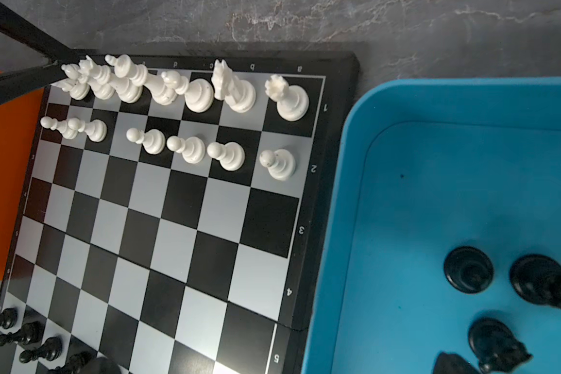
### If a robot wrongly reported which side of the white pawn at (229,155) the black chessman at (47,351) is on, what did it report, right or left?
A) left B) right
B

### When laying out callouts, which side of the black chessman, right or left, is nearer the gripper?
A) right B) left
A

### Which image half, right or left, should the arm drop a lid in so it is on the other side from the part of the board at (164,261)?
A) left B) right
B

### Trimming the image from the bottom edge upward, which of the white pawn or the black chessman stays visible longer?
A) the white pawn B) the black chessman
A

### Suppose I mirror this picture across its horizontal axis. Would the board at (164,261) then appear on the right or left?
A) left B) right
A

